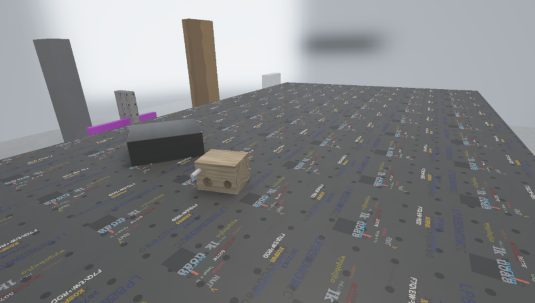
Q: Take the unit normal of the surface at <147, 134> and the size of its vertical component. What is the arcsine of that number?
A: 90°
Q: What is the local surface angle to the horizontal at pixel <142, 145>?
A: 90°
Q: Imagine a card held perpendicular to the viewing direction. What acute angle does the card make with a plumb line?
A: 21°
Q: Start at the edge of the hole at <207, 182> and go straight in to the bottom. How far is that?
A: 1.6 cm
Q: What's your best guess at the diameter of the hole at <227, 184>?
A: 1.6 cm
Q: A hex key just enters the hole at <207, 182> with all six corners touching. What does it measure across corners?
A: 1.9 cm
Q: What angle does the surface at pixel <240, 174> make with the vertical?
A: 0°
